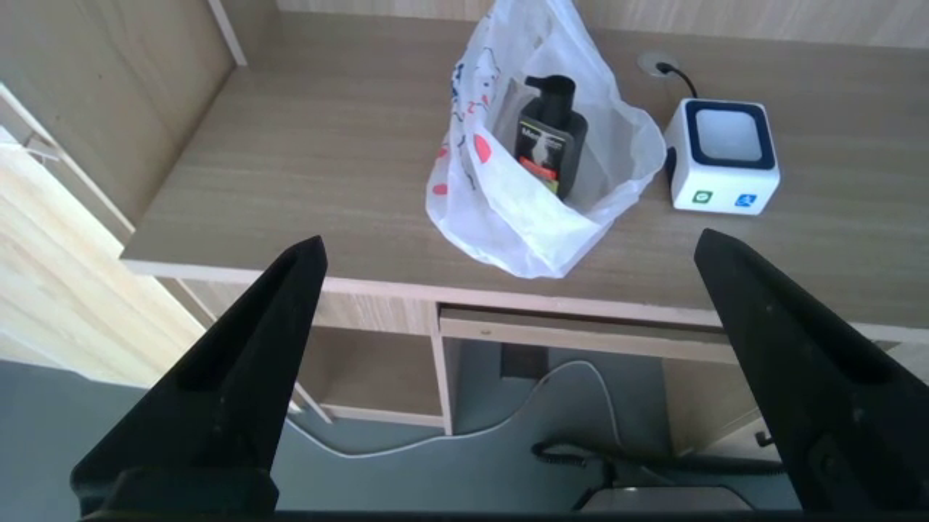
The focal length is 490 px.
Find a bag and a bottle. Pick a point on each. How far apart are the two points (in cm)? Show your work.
Bag: at (527, 232), depth ≈ 42.6 cm
Bottle: at (553, 125), depth ≈ 43.9 cm
Difference across the image ≈ 10.2 cm
Depth difference = 43.9 - 42.6 = 1.3 cm
Distance = √(difference across the image² + depth difference²) = √(10.2² + 1.3²) = 10.3 cm
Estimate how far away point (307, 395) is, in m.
0.911
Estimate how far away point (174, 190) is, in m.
0.527
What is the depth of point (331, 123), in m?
0.588
